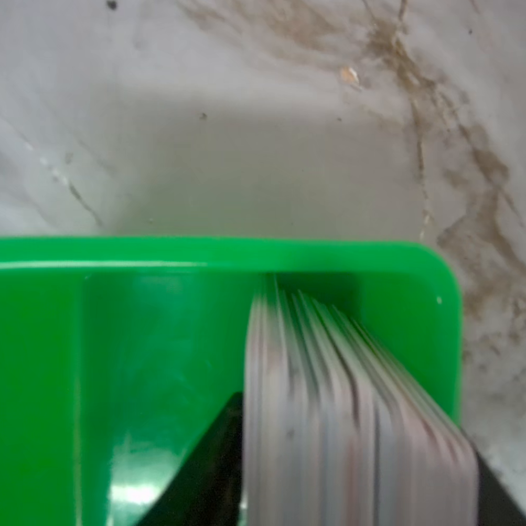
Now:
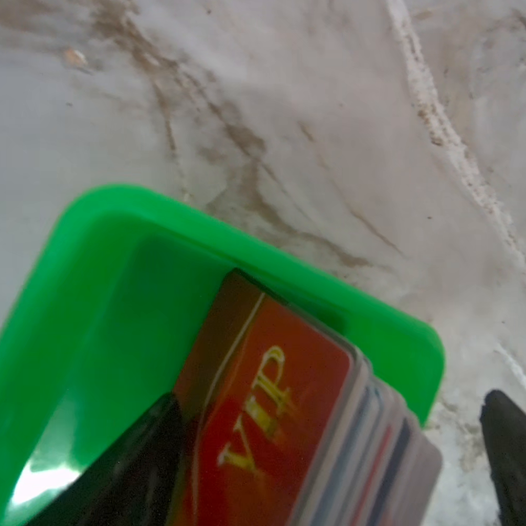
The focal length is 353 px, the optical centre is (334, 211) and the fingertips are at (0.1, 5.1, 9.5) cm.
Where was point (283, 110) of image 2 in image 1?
out of view
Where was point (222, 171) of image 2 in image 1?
[463, 196]
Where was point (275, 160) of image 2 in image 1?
[517, 190]
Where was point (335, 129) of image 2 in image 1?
out of view
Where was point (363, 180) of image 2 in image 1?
out of view
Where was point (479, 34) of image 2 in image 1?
out of view
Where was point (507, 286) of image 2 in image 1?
out of view
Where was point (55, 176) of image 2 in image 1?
[319, 186]
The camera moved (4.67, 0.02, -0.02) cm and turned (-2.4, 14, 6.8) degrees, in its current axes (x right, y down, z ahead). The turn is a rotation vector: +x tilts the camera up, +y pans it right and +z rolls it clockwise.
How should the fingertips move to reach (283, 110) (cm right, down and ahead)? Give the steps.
Match in image 1: out of view, so can't triangulate
Depth ≈ 11.9 cm
Right of the camera ≈ -1.7 cm
Down from the camera ≈ -3.2 cm
Offset = (right, down, depth) - fingertips = (-1.7, -3.2, 11.9) - (0.1, 5.1, 9.5) = (-1.8, -8.3, 2.4) cm
Between the fingers? no
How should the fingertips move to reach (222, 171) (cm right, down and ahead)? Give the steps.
Match in image 1: (463, 196)
Lens distortion: small
With the camera's turn undone = (463, 196) rotated by (2.4, -14, -6.8) degrees = (369, 173)
Parallax in x = 369 - 222 = 147 px
Pixels from centre = 369 - 334 = 35 px
Depth = (focal length * move right - pixels from centre * move ahead) / parallax = (353 * 4.67 - 35 * (-0.02)) / 147 = (1648.51 - (-0.7)) / 147 = 1649.21 / 147 = 11.2 cm
Right of the camera = (x - centre x) * depth / focal length = (222 - 334) * 11.2 / 353 = -3.6 cm
Down from the camera = (y - centre y) * depth / focal length = (171 - 211) * 11.2 / 353 = -1.3 cm
Offset = (right, down, depth) - fingertips = (-3.6, -1.3, 11.2) - (0.1, 5.1, 9.5) = (-3.7, -6.4, 1.7) cm
Between the fingers? no
